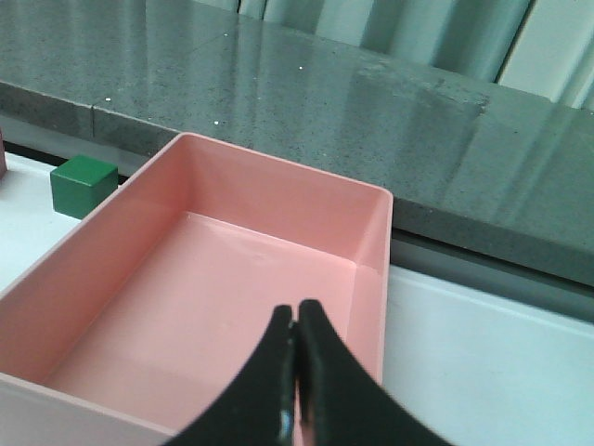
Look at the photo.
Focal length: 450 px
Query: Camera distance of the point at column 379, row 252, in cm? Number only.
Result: 43.1
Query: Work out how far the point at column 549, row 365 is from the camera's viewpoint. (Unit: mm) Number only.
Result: 469
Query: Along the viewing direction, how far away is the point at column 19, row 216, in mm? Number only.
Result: 489
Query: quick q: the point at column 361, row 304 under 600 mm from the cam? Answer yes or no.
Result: Yes
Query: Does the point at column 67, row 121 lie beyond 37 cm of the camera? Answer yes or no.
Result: Yes
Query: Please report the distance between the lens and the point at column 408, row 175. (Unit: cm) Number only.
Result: 55.0
